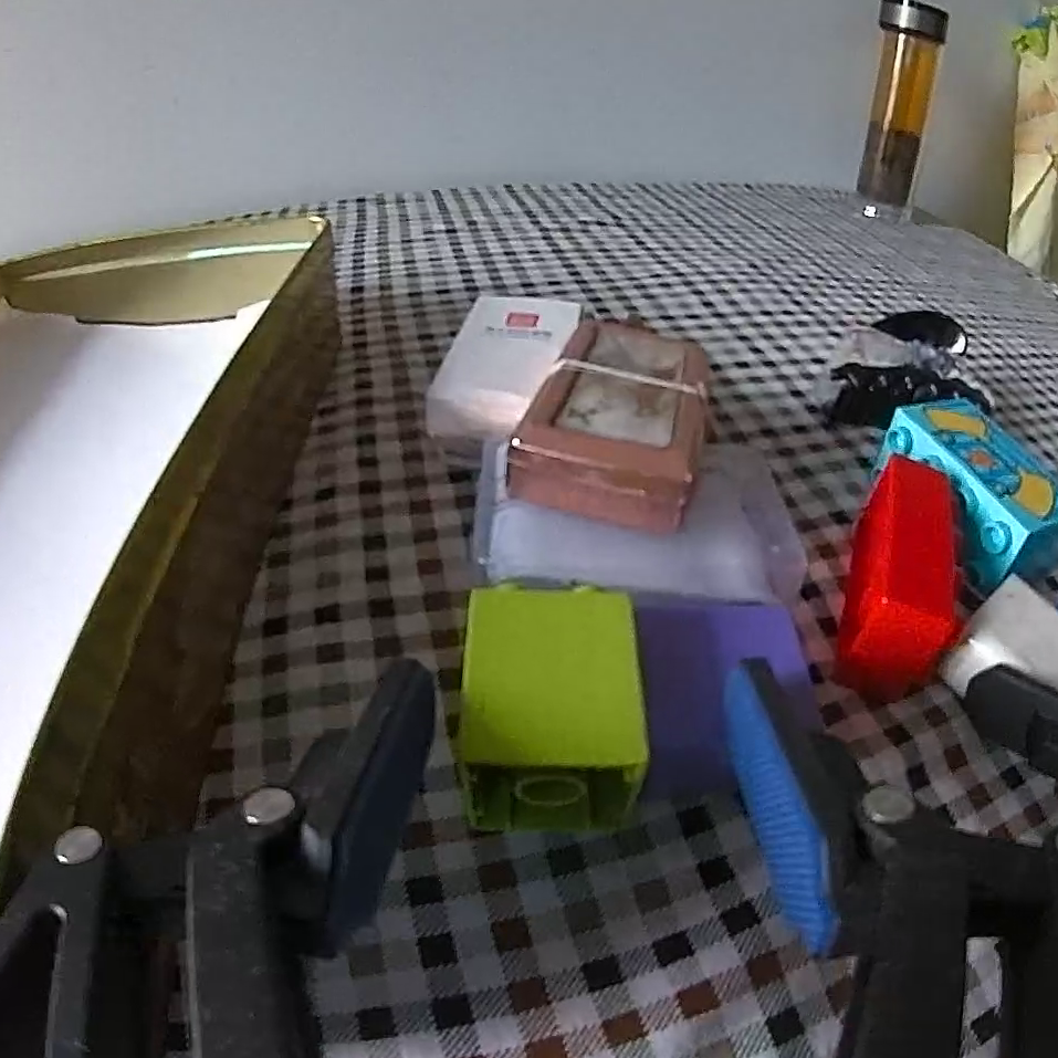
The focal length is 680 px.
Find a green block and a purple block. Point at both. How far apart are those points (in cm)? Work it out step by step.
Green block: pixel (550, 750), depth ~ 10.3 cm
Purple block: pixel (691, 645), depth ~ 13.5 cm
Offset across the image ~ 3.0 cm
Depth offset = 13.5 - 10.3 = 3.2 cm
Distance = sqrt(offset across the image**2 + depth offset**2) = sqrt(3.0**2 + 3.2**2) = 4.4 cm
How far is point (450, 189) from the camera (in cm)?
46.3
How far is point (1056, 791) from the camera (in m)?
0.125
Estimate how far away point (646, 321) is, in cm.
29.6
